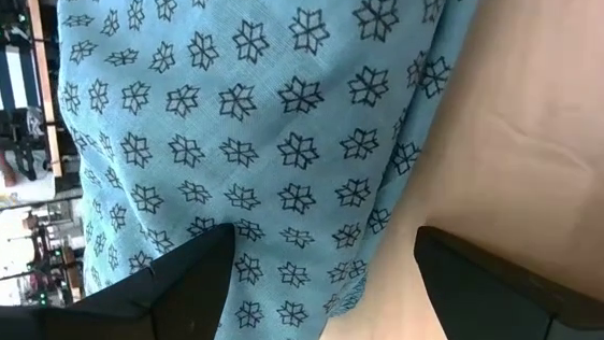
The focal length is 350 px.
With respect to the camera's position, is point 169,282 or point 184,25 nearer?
point 169,282

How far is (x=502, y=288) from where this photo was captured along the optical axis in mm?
70

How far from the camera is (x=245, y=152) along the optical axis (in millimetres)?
93

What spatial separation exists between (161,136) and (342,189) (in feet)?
0.169

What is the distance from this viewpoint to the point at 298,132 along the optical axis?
0.293 ft

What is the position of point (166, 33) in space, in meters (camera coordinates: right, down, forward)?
(-0.037, -0.037, 0.093)

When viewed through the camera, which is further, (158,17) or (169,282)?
(158,17)

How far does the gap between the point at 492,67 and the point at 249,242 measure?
0.081 meters

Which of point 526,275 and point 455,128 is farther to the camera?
point 455,128

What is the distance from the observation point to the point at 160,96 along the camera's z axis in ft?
0.308

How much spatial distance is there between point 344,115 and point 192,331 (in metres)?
0.060

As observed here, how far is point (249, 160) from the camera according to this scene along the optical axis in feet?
0.306

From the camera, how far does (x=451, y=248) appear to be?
89mm

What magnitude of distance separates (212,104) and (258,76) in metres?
0.015

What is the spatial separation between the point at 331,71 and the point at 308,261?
0.180ft

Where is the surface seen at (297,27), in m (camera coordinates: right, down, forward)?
(-0.001, -0.033, 0.081)

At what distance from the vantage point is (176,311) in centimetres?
6.5

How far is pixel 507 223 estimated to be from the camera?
9.0cm

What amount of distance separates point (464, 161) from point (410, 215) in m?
0.026

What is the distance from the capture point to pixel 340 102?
0.280 ft

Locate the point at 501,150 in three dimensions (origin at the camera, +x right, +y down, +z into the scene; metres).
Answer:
(0.050, -0.005, 0.089)
